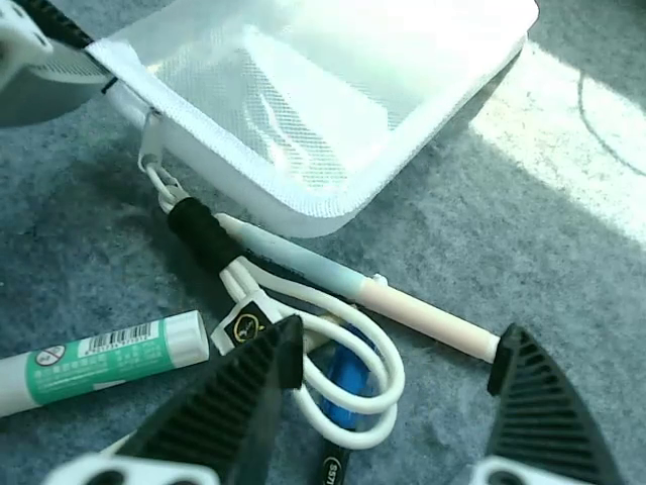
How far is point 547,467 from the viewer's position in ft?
0.252

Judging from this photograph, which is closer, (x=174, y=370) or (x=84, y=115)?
(x=174, y=370)

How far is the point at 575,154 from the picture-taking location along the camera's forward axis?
0.794 feet

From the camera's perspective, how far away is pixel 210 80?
0.678 ft

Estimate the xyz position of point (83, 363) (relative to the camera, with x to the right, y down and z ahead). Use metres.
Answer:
(-0.087, 0.042, 0.158)

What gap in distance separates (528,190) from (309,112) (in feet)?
0.379

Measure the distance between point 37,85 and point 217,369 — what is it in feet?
0.352

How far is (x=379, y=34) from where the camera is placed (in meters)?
0.246

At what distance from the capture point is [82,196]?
201 millimetres

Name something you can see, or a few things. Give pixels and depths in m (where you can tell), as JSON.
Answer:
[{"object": "pastel pen", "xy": [353, 288], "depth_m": 0.190}, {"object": "coiled white cable", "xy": [348, 388]}]

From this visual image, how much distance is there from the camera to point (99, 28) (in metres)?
0.240

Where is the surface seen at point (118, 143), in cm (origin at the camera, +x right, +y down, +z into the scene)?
(-10.1, -4.6, 21.4)

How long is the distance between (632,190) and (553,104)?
0.062 metres

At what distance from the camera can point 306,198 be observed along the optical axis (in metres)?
0.161

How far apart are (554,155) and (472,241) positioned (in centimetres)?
7.3

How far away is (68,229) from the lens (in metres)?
0.195

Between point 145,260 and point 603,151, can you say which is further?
point 603,151
